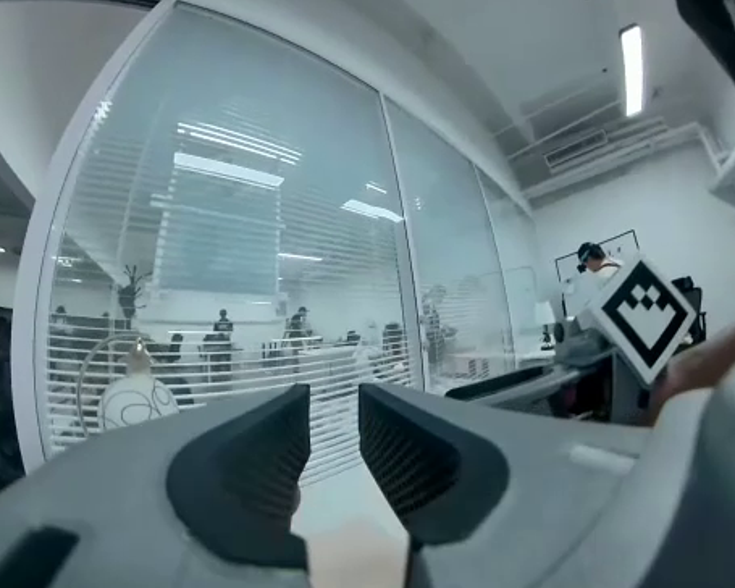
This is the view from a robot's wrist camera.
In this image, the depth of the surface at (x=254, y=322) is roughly 55.1 centimetres.
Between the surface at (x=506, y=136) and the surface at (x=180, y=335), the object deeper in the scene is the surface at (x=506, y=136).
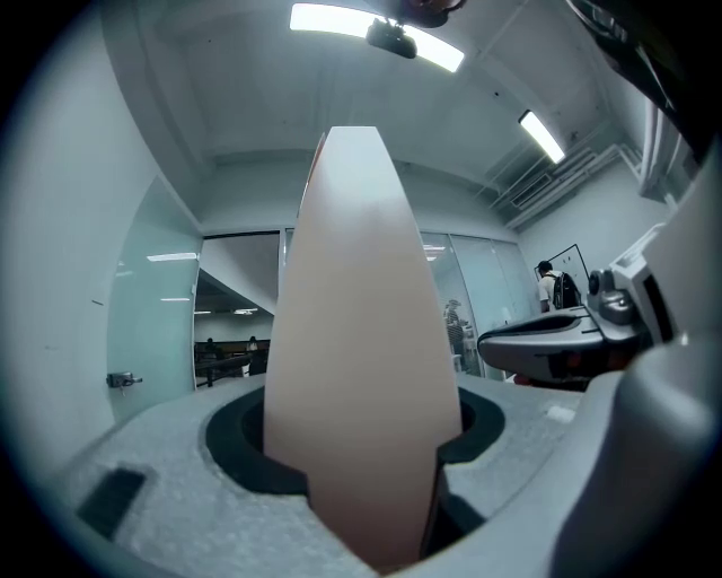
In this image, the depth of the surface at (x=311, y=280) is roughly 8.6 centimetres.
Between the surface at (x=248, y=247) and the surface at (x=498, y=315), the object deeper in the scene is the surface at (x=498, y=315).
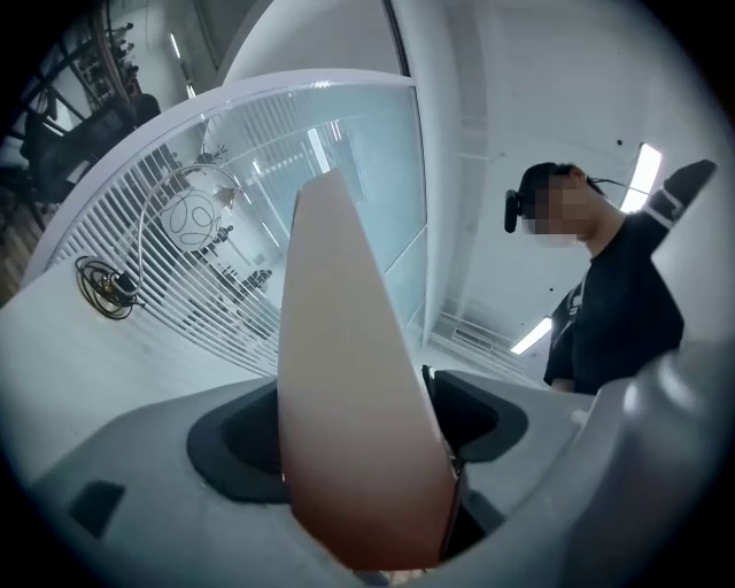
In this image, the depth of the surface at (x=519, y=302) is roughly 238.6 centimetres.
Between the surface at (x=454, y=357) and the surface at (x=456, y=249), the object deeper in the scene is the surface at (x=454, y=357).
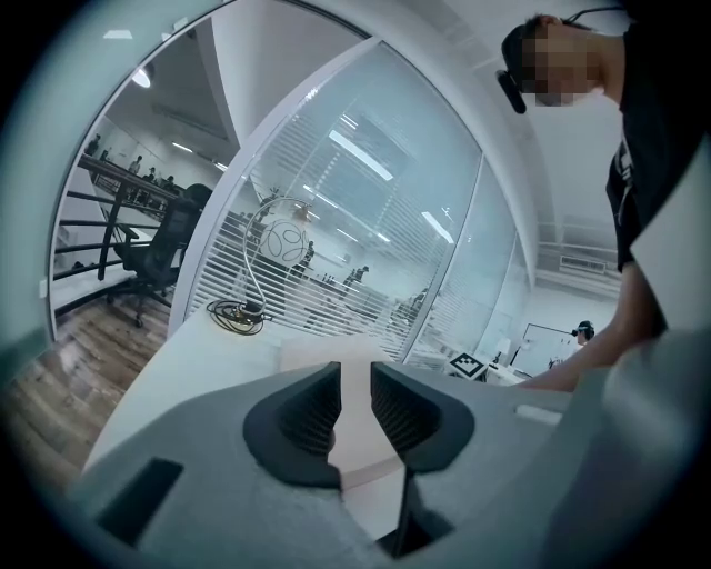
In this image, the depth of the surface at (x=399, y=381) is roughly 7.5 centimetres.
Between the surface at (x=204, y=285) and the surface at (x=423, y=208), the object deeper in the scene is the surface at (x=423, y=208).
